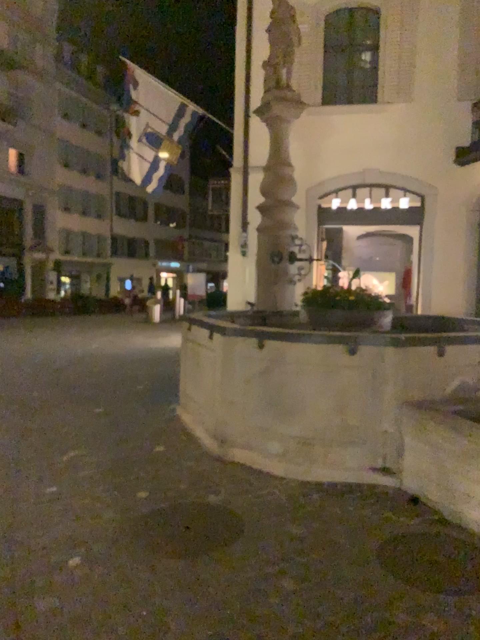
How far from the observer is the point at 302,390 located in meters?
4.11

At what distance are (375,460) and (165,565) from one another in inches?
71.4

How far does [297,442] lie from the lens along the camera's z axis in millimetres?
4129

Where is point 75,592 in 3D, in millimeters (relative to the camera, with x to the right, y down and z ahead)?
(-818, 1395, 2684)

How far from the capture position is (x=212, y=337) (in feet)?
15.3

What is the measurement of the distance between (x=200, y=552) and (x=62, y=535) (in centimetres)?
89

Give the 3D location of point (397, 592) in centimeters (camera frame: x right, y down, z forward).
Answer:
(78, 137, 263)

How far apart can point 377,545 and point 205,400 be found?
2.02 meters

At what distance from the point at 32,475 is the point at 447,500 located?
9.88 feet

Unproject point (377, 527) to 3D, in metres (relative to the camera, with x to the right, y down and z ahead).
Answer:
(0.84, 1.30, 3.27)

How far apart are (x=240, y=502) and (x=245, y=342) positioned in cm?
130

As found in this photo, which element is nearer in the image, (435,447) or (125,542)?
(125,542)

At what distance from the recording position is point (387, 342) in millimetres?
3980

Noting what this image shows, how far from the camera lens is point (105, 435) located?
4.92 metres

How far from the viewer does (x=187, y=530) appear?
10.7ft

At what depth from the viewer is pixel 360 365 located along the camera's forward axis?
401 cm

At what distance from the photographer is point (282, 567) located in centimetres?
286

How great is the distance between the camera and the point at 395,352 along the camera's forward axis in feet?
13.0

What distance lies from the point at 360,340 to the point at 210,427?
1532 millimetres
